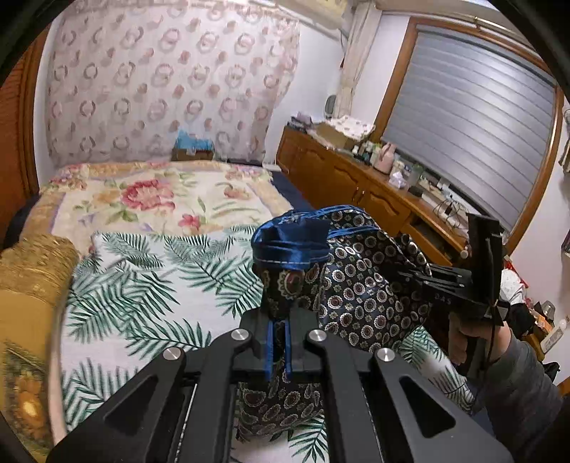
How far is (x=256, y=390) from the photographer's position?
0.332 ft

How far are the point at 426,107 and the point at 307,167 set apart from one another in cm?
117.9

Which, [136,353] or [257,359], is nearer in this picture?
[257,359]

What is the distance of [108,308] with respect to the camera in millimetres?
201

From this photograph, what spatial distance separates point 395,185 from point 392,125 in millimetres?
673

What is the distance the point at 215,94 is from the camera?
1483 millimetres

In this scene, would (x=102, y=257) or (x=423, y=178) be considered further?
(x=423, y=178)

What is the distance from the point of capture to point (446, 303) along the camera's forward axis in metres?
0.150

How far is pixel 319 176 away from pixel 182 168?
105.9 centimetres

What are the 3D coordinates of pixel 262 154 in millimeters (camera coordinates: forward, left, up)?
(2044, 164, 829)

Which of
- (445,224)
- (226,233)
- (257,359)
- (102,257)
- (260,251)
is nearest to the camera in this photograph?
(257,359)

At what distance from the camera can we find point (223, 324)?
0.246 metres

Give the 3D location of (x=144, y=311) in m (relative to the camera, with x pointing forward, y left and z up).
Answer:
(0.219, 0.162, -0.087)

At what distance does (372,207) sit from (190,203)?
1.095 meters

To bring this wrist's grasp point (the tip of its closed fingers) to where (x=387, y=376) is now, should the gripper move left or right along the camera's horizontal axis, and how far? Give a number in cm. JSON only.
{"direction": "right", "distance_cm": 3.5}

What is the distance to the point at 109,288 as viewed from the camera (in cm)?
22.0

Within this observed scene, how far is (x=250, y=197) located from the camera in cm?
104.1

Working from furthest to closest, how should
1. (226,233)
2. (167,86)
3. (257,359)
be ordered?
(167,86) > (226,233) > (257,359)

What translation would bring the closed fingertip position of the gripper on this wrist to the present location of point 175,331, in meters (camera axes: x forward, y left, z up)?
(0.087, 0.118, -0.070)

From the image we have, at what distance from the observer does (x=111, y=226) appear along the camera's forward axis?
0.601 meters

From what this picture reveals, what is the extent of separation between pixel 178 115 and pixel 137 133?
372mm

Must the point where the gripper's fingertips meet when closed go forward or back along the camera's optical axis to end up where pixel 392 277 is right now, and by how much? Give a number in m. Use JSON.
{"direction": "forward", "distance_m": 0.060}

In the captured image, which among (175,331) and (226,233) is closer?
(175,331)

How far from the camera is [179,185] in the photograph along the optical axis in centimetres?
94.6

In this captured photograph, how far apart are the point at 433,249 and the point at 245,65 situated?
1930 mm

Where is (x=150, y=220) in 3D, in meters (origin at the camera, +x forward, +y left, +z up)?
(0.689, 0.458, 0.066)

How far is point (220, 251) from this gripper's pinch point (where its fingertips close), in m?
0.452
